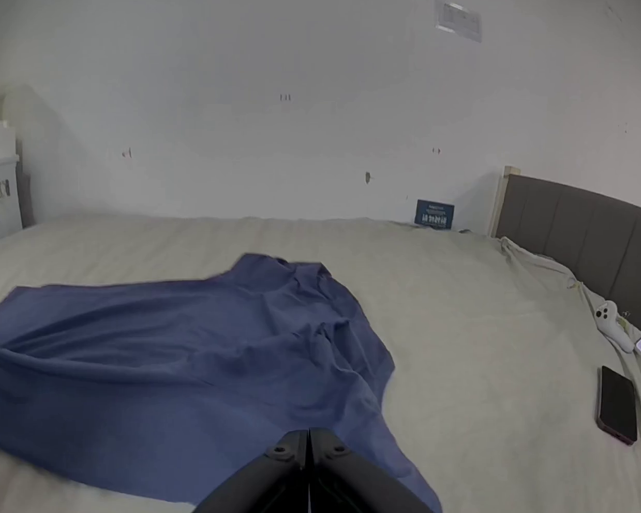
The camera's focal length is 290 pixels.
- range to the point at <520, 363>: 33.2 cm
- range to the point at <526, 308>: 48.7 cm
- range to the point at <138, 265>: 52.0 cm
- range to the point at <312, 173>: 110.5 cm
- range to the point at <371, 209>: 116.6 cm
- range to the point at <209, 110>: 99.2 cm
